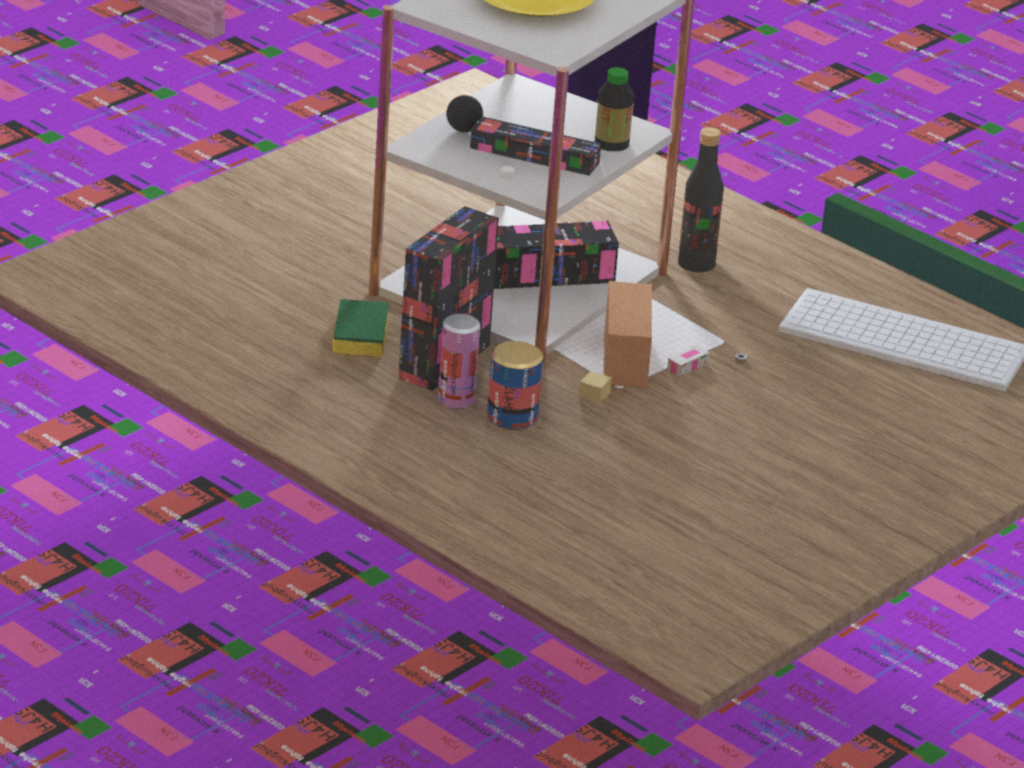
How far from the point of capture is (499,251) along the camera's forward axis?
525.6cm

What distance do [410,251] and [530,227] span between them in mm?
397

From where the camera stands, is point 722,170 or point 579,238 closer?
point 579,238

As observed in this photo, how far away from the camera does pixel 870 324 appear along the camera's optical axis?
5.27m

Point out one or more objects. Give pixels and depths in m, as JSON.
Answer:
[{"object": "ball", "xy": [464, 112], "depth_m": 5.184}, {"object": "box", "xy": [688, 360], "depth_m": 5.135}]

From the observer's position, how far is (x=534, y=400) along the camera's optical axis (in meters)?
4.96

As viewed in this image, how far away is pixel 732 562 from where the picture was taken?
4.72 metres

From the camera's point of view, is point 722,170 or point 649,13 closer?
point 649,13

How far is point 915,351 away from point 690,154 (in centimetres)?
233.0

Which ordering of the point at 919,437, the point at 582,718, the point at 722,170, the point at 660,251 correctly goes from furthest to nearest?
1. the point at 722,170
2. the point at 582,718
3. the point at 660,251
4. the point at 919,437

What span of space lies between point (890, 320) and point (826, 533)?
589 millimetres

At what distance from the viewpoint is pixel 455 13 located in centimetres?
503.5

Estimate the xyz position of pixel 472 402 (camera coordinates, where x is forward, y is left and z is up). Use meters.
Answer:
(5.020, 0.057, -0.027)

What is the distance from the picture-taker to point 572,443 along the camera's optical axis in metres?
4.96

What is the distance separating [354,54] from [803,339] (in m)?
2.75

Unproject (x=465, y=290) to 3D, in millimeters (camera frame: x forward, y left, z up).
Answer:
(5041, 68, 136)

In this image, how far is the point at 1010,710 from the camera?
5822 millimetres

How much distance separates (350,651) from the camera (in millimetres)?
5844
